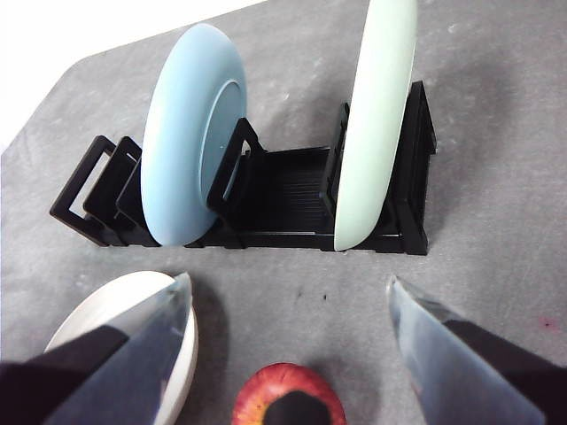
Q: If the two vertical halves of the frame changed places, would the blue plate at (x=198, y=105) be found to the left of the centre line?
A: no
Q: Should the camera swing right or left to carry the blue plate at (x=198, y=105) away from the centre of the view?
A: right
